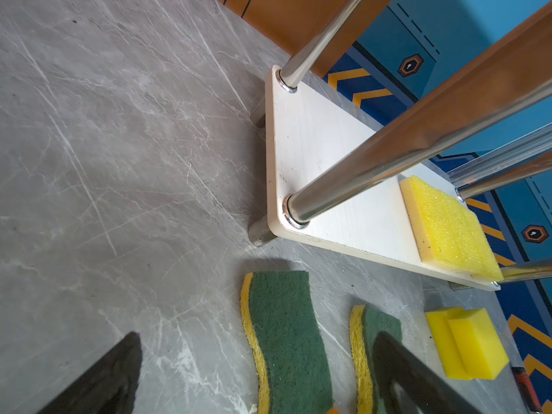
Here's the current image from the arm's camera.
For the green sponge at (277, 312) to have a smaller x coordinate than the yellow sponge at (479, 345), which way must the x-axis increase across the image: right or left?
right
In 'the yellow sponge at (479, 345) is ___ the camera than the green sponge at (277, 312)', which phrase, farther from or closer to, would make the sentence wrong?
closer to
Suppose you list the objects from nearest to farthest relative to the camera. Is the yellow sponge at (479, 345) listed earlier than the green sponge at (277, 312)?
no
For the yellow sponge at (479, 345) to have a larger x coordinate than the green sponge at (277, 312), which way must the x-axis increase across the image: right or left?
right
